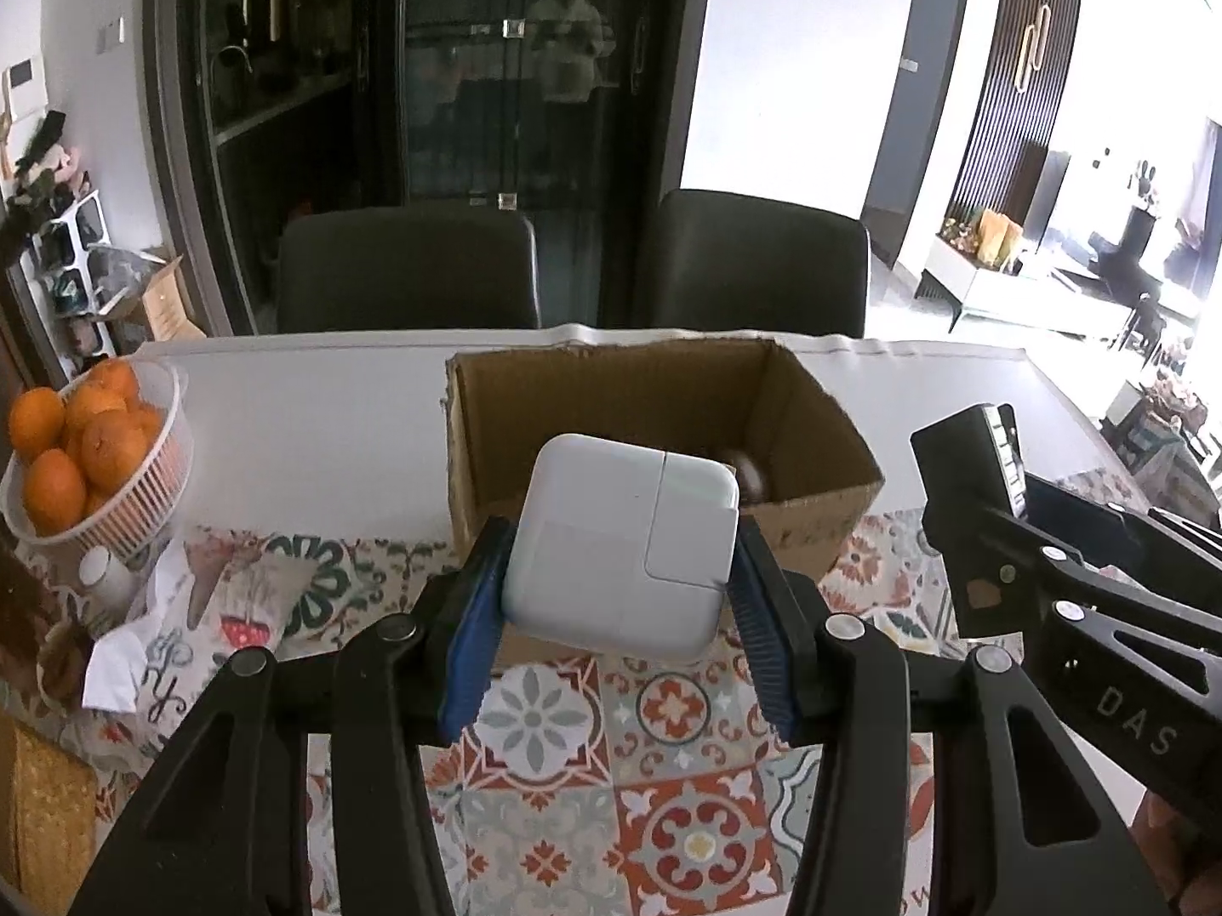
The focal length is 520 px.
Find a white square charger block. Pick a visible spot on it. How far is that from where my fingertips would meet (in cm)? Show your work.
Where the fingertips would meet: pixel (618, 534), depth ≈ 13.1 cm
White square charger block: pixel (622, 554), depth ≈ 10.0 cm
Ahead = object depth - fingertip depth = 10.0 - 13.1 = -3.1 cm
Right of the fingertips ≈ 0.1 cm
Down from the fingertips ≈ -0.4 cm
Total distance = √(ahead² + right² + down²) = √((-3.1)² + 0.1² + (-0.4)²) = 3.1 cm
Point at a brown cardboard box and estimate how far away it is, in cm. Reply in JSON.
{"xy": [702, 397], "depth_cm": 38.6}
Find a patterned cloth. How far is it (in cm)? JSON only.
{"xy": [608, 788], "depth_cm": 25.7}
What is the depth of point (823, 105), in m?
1.210
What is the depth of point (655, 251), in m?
0.789
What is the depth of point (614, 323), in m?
1.754
